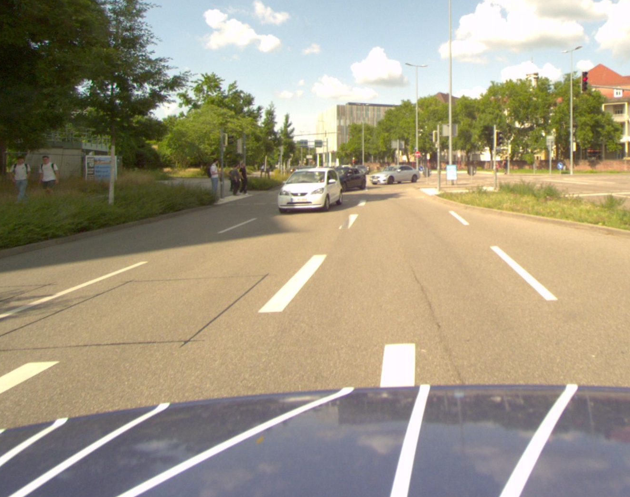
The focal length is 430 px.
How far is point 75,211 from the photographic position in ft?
40.3

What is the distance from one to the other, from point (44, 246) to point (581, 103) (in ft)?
264

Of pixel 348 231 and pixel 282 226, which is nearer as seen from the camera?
pixel 348 231

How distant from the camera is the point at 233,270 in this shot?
7973 millimetres

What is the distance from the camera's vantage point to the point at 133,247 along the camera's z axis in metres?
11.0

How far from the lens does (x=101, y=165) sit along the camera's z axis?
1153 inches

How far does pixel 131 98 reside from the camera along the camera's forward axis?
13.2 m

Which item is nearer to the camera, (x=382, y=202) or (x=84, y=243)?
(x=84, y=243)

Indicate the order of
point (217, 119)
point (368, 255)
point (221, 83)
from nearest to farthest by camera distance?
point (368, 255) < point (217, 119) < point (221, 83)

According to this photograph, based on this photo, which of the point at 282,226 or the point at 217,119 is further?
the point at 217,119

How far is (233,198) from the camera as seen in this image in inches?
942

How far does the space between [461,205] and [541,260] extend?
7.89 metres

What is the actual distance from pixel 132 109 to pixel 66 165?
17907 millimetres

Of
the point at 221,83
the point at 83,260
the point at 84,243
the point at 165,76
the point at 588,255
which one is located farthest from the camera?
the point at 221,83

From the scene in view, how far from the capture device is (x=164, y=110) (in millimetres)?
14842

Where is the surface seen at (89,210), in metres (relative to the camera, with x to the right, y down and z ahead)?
(-5.28, -1.07, 12.46)

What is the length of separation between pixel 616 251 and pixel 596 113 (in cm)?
7799

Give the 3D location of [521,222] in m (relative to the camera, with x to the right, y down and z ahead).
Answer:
(5.34, -0.58, 10.45)

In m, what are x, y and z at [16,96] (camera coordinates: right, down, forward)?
(-9.66, -5.28, 16.93)

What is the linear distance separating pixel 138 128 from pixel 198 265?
7829 mm

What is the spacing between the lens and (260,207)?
19.0 m

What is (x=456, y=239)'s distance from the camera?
360 inches

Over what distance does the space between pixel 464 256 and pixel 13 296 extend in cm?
661
